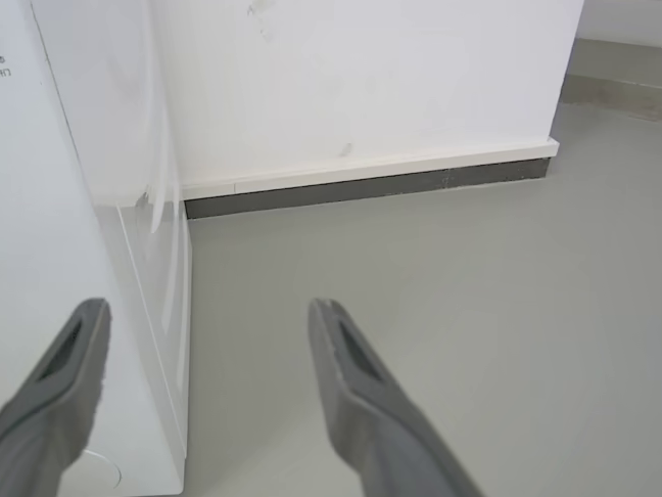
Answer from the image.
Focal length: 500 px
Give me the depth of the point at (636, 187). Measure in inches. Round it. Around 42 inches.
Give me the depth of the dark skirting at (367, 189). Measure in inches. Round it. Around 41 inches.
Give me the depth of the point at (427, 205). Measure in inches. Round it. Around 40 inches.
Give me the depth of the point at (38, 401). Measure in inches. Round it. Around 3 inches.
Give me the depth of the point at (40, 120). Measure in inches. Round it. Around 10 inches.
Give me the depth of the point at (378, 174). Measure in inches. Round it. Around 40 inches.
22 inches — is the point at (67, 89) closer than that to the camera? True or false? True.
